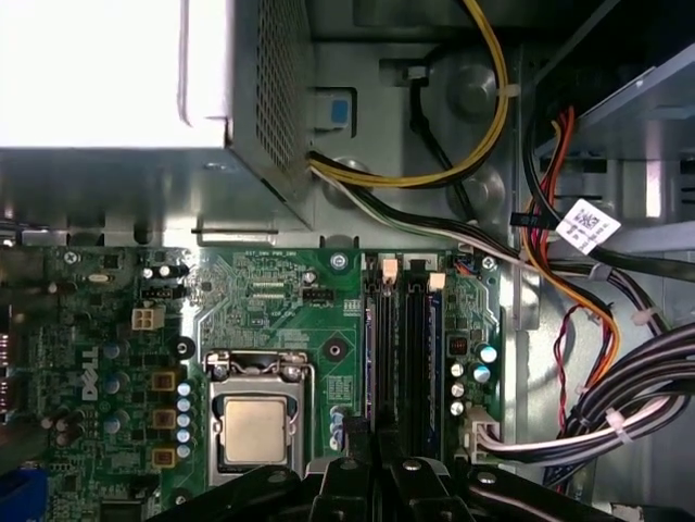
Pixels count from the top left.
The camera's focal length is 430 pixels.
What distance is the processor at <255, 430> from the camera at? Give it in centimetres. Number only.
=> 20.3
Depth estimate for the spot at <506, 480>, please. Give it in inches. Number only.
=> 4.0
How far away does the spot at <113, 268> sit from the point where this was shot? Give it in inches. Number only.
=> 8.3
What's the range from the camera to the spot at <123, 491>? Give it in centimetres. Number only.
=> 20.9
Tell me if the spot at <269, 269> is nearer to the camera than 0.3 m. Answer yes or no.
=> yes
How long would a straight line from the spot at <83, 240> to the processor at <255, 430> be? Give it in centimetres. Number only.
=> 12.9
